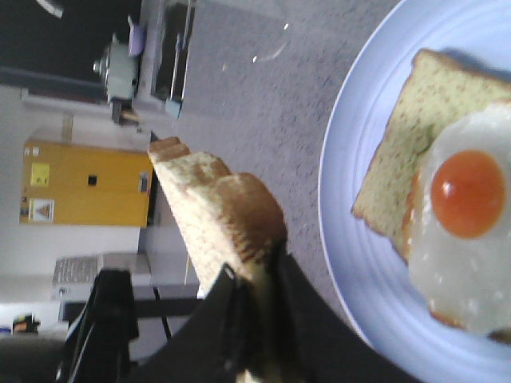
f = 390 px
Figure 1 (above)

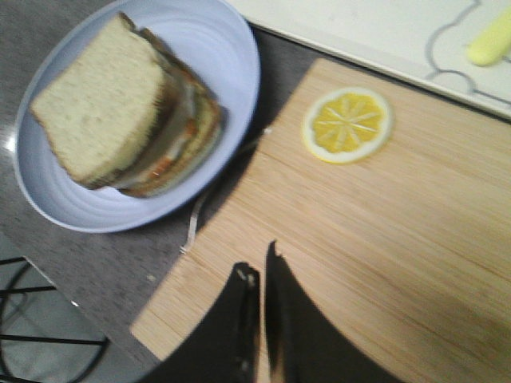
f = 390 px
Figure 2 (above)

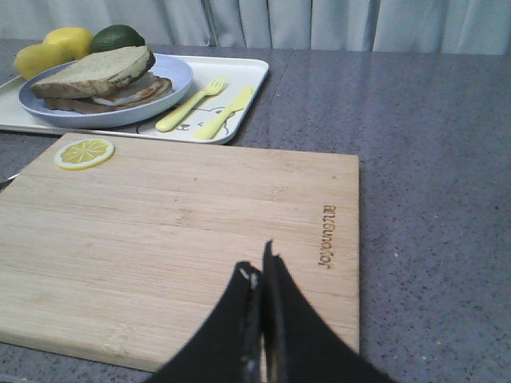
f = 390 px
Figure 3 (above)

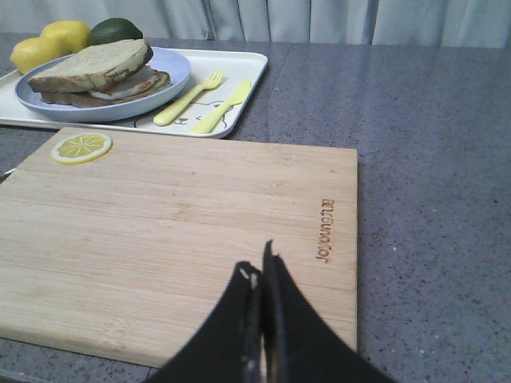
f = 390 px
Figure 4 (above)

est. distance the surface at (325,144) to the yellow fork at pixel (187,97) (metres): 0.20
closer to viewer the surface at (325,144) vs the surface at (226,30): surface at (325,144)
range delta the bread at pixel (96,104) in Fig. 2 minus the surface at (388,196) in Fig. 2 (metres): 0.05
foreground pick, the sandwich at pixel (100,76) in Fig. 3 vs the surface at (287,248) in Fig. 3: surface at (287,248) in Fig. 3
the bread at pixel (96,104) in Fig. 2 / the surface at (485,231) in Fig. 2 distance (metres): 0.27
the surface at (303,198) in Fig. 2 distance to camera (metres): 0.27
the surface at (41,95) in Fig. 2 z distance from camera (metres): 0.34
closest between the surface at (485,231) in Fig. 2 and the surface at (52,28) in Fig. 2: surface at (485,231) in Fig. 2
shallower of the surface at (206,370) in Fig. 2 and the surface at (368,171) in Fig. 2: surface at (206,370) in Fig. 2
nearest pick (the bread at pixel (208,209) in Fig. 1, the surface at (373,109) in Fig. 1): bread at pixel (208,209) in Fig. 1
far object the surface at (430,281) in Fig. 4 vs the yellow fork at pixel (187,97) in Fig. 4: yellow fork at pixel (187,97) in Fig. 4
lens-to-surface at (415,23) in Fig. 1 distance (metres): 0.24
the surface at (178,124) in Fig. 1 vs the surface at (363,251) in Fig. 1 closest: surface at (363,251) in Fig. 1
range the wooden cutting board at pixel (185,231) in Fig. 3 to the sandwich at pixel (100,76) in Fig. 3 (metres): 0.26
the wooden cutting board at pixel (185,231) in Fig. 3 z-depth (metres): 0.32
